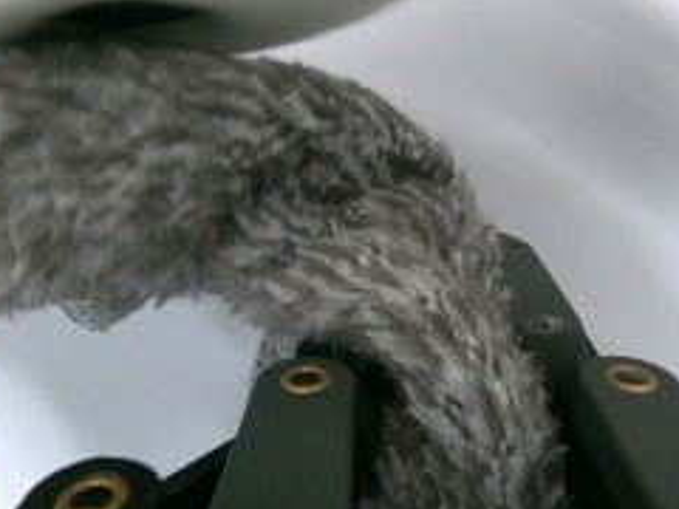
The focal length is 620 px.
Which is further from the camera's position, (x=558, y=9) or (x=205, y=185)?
(x=558, y=9)

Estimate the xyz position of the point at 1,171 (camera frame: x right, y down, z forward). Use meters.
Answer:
(-0.040, -0.010, 0.075)

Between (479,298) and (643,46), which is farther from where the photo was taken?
(643,46)

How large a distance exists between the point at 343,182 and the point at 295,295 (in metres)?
0.018

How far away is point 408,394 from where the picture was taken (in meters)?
0.074

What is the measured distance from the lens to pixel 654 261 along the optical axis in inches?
5.55

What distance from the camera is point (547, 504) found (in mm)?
67

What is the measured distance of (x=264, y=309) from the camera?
0.272 ft

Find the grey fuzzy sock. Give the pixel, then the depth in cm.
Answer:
(210, 190), 8.3 cm

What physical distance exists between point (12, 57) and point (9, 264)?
0.025 meters

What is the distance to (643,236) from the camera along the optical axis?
0.144 meters

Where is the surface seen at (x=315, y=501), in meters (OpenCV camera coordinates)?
(-0.002, 0.022, 0.056)

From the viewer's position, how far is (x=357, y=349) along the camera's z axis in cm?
7.8

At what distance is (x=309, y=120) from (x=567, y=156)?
96 mm

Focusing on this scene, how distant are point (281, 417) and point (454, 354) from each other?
0.021 metres

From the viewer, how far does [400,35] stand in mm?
184

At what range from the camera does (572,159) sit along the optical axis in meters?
0.156
